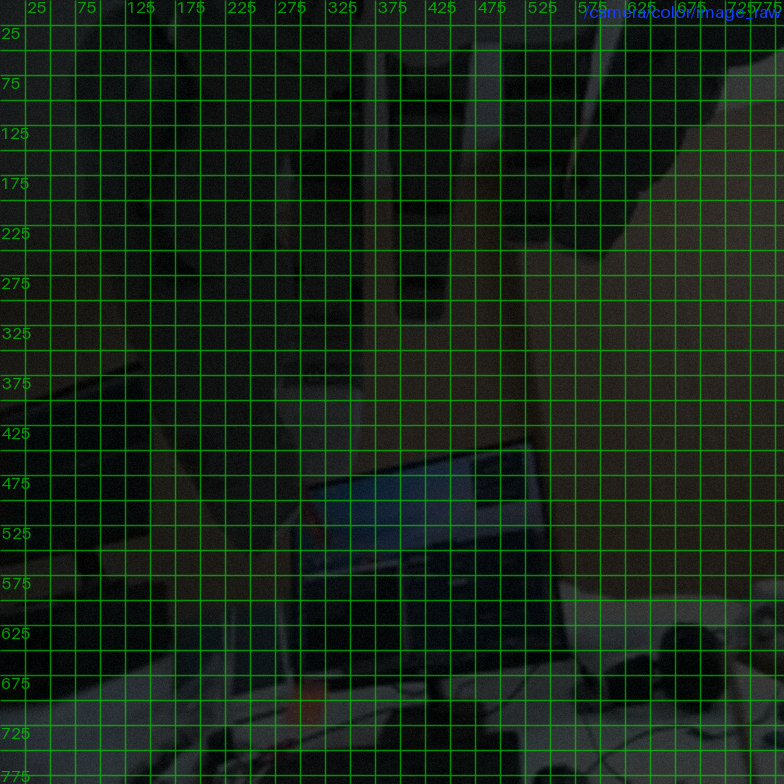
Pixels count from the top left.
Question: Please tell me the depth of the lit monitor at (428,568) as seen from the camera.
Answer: approx. 971 mm

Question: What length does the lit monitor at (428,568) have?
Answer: approx. 532 mm

